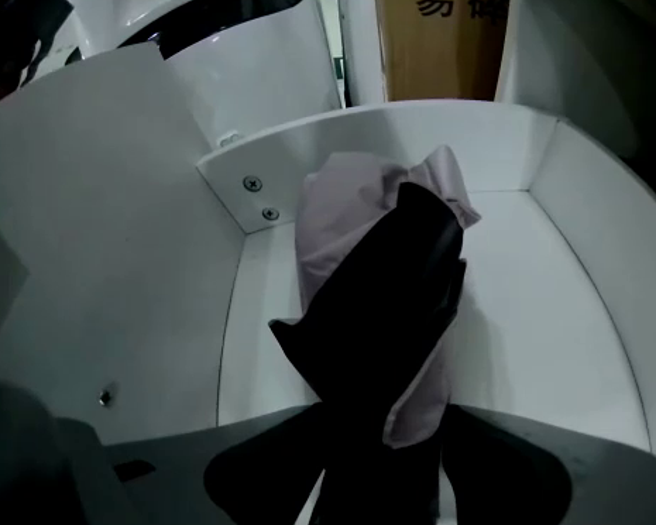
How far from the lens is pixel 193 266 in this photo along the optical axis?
16.3cm

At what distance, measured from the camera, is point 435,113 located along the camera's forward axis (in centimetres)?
13.2

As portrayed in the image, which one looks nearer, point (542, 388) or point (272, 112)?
point (542, 388)

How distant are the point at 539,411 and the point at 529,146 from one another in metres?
0.21

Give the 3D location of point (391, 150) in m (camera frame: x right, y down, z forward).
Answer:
(0.046, -0.090, 0.157)

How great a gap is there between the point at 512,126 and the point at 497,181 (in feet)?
0.17

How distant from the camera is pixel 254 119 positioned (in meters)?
0.46

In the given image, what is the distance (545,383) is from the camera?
0.07 metres

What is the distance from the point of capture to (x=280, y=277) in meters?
0.18

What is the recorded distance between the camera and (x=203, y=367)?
0.473ft

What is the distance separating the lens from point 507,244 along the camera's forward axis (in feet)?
0.45

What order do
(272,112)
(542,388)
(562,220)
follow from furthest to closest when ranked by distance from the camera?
(272,112) → (562,220) → (542,388)

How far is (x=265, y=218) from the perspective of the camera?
216 millimetres

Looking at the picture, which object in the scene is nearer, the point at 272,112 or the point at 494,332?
the point at 494,332

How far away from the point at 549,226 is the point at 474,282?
107mm

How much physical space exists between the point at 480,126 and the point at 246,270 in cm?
23.7

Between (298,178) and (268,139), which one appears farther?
(298,178)

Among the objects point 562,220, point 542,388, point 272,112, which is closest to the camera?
point 542,388

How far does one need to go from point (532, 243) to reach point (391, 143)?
14.4 centimetres

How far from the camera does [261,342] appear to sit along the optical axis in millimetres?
156

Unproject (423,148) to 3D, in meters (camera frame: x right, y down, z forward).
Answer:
(0.072, -0.094, 0.152)

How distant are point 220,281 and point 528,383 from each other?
9.74 inches

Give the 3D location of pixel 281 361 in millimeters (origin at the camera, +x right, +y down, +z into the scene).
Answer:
(-35, 69, 142)
